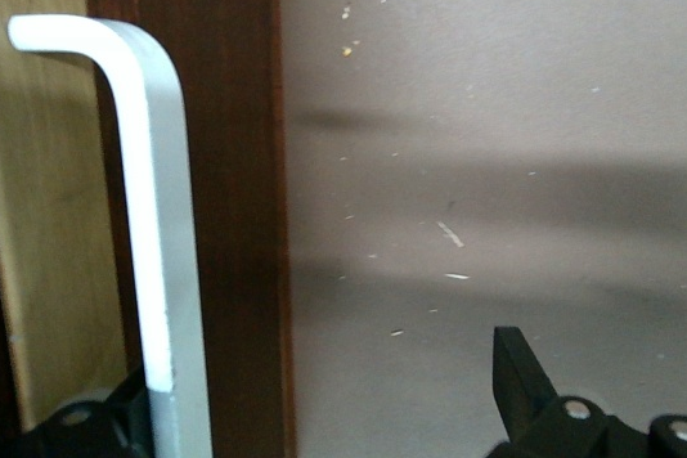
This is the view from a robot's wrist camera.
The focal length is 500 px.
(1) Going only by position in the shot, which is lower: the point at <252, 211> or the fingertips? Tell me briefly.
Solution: The fingertips are lower in the shot.
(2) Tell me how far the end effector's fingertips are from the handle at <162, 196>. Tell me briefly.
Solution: Measured at the fingertips, my distance to the handle at <162, 196> is 82 millimeters.
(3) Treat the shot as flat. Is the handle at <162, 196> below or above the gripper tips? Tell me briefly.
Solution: The handle at <162, 196> appears above the gripper tips in the shot.
